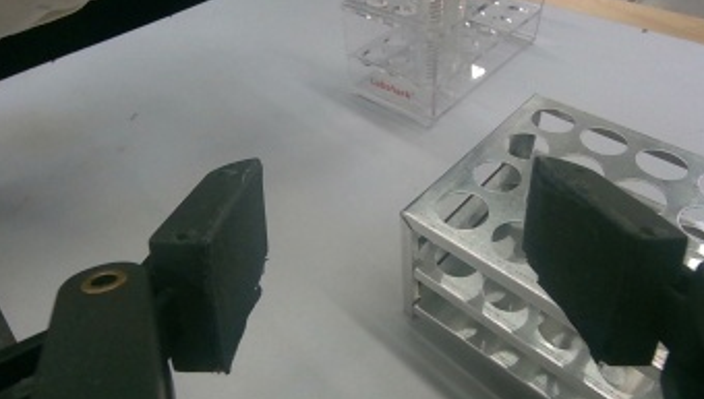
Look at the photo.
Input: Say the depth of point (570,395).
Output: 173mm.
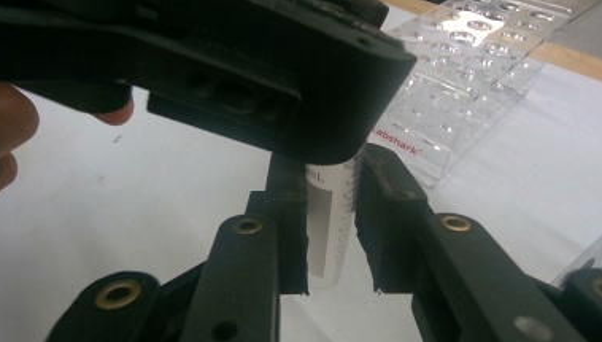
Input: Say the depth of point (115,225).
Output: 209mm.
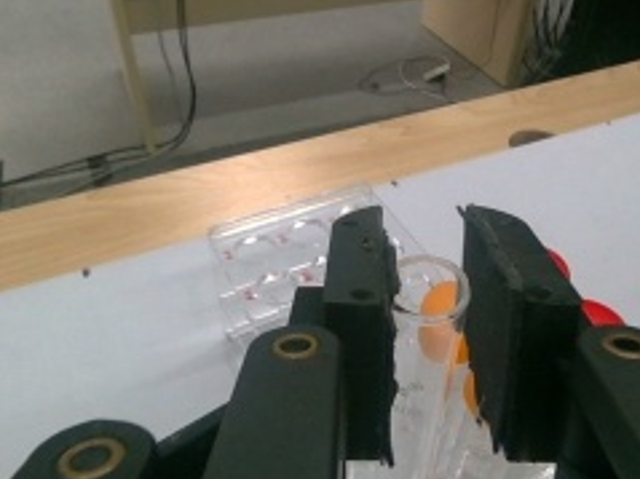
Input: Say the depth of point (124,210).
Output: 408mm.
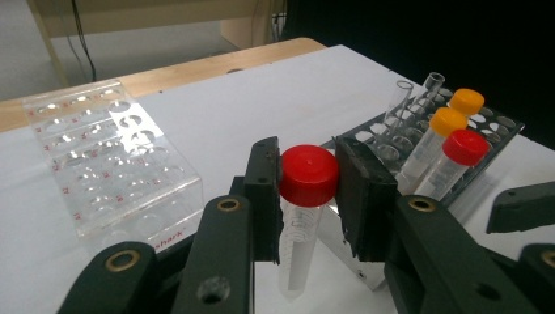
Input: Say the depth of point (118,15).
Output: 1297mm.
